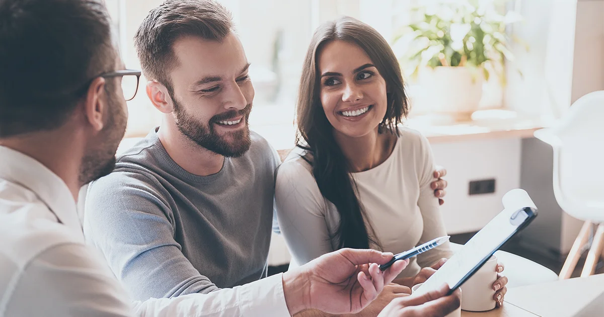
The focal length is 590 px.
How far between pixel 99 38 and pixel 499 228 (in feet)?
2.15

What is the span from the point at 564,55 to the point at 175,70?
240 cm

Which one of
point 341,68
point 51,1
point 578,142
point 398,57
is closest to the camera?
point 51,1

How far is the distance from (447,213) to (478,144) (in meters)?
0.42

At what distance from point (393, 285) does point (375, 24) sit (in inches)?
87.6

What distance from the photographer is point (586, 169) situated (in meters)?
2.68

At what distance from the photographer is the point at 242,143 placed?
146cm

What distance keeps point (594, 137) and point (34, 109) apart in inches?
100

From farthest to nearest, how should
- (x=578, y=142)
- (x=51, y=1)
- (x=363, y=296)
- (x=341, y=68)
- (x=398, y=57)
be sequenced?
(x=398, y=57)
(x=578, y=142)
(x=341, y=68)
(x=363, y=296)
(x=51, y=1)

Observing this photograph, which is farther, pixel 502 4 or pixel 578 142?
pixel 502 4

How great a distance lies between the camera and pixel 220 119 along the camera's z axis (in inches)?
55.8

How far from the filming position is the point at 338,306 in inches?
46.2

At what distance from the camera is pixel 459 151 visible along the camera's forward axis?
127 inches

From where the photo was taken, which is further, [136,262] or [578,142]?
[578,142]

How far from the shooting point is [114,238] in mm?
1221

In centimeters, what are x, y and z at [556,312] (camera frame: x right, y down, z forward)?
(51, 31, 118)

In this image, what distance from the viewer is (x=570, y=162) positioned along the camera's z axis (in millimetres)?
2678

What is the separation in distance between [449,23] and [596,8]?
28.8 inches

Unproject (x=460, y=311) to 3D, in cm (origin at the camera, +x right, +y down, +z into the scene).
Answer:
(29, 28, 109)

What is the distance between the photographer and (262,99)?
3.14 m

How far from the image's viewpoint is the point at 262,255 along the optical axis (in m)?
1.58

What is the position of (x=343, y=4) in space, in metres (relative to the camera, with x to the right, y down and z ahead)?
(0.22, -0.83, 3.16)

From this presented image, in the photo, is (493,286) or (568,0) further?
(568,0)
